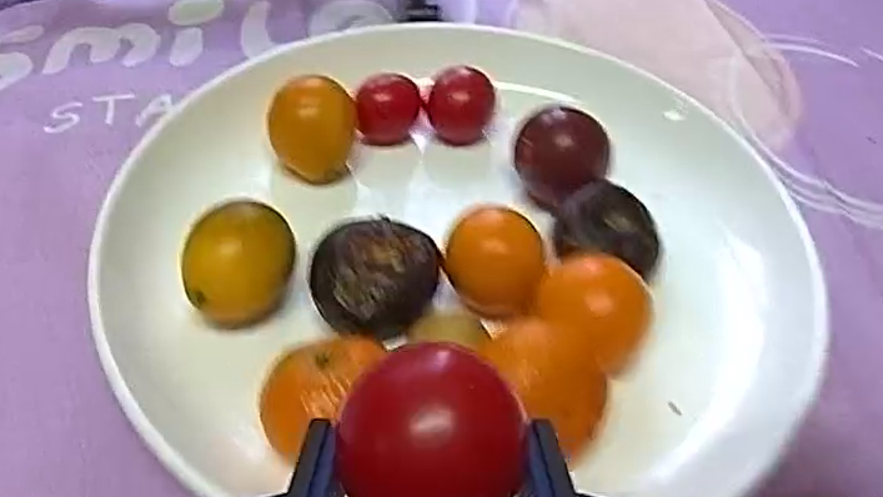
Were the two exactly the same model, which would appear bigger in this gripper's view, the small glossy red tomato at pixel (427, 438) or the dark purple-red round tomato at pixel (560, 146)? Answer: the small glossy red tomato
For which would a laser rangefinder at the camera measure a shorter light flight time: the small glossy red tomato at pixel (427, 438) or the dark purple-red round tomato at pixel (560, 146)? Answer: the small glossy red tomato
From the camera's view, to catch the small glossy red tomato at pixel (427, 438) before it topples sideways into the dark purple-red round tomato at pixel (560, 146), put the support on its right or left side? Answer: right
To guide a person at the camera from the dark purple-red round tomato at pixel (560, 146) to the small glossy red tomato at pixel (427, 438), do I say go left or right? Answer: left
